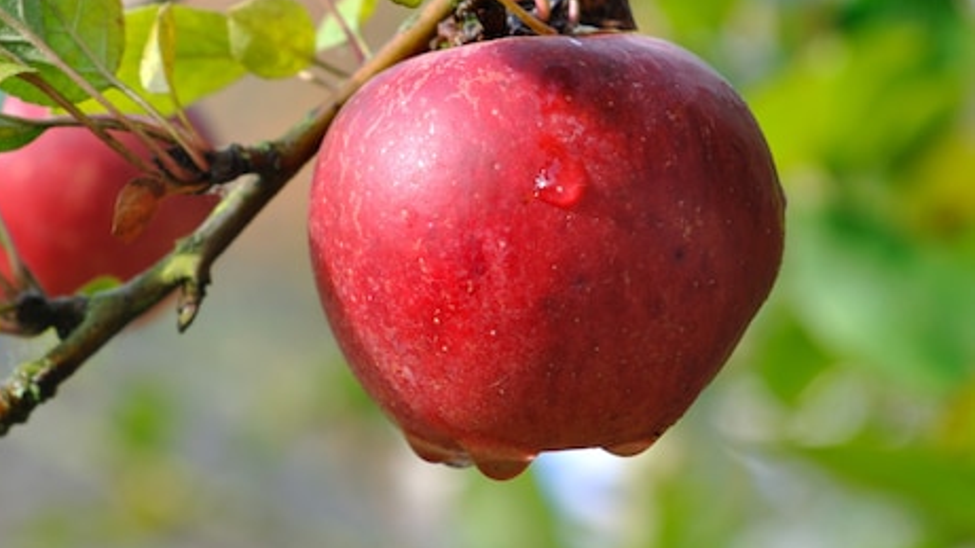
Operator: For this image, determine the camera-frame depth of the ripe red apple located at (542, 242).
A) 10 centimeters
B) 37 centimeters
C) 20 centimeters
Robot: B
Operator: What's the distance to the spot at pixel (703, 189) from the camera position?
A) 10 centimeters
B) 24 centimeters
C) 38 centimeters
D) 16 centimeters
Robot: C
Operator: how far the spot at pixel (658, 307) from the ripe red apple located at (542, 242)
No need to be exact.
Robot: 2 centimeters
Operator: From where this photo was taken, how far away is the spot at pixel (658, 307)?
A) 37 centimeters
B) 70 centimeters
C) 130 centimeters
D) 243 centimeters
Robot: A
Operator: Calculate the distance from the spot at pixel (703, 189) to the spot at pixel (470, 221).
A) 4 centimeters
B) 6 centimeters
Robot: A
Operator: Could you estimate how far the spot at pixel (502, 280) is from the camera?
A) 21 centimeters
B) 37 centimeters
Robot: B
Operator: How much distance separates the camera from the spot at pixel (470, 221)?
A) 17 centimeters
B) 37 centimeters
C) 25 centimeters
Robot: B
